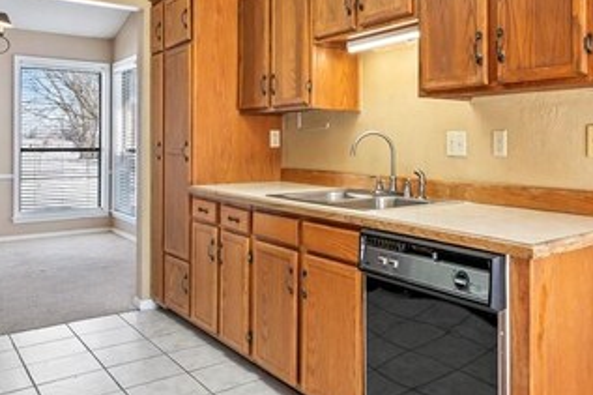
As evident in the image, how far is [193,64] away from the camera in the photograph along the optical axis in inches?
145

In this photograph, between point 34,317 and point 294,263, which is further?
point 34,317

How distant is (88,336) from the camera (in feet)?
12.5

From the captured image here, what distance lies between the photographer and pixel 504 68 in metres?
1.96

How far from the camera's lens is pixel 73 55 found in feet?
25.0

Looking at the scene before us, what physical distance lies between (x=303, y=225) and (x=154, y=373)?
3.95ft

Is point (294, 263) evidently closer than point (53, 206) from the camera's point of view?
Yes

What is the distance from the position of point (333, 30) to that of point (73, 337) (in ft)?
7.92

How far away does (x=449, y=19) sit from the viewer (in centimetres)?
216

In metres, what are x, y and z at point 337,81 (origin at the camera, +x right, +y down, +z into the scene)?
(0.24, -0.65, 3.19)

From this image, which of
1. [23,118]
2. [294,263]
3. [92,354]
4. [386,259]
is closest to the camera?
[386,259]

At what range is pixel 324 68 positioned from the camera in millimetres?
3129

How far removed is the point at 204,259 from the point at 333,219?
4.50 feet

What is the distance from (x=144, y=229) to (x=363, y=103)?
195 centimetres

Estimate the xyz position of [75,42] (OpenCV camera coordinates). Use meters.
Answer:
(-2.71, -1.97, 7.63)

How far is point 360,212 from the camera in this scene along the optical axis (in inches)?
88.7

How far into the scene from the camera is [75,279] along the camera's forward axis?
17.5 feet

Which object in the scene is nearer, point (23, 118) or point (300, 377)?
point (300, 377)

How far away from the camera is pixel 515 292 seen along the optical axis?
5.28ft

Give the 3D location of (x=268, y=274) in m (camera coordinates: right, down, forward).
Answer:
(-0.12, 0.36, 2.87)

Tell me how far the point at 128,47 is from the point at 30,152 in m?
1.75

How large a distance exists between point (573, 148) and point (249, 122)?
2.31 m

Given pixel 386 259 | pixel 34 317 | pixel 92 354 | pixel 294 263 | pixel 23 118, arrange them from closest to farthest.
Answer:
pixel 386 259, pixel 294 263, pixel 92 354, pixel 34 317, pixel 23 118
